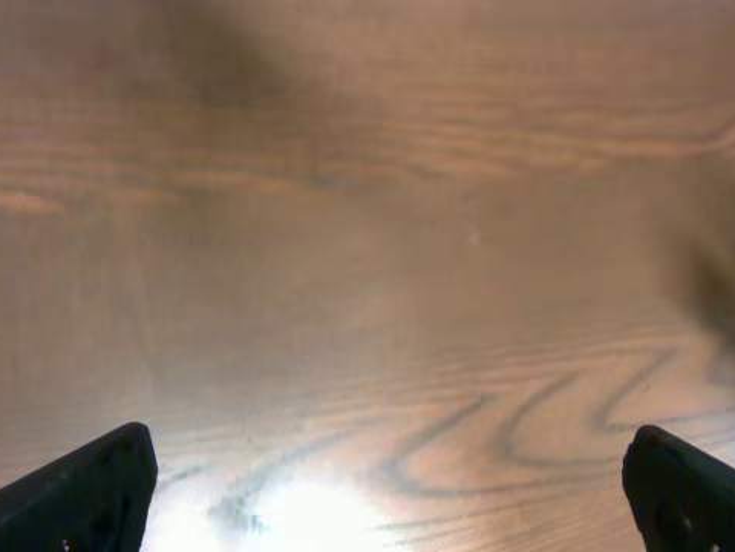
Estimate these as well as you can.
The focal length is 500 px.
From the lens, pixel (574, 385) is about 41.7cm away.
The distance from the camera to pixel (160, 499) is 32.5cm.
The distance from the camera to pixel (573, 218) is 43.4cm.
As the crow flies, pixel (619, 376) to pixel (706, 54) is 35.1cm.
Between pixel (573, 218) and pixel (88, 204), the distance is 38.0cm.
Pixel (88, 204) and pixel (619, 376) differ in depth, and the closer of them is pixel (88, 204).
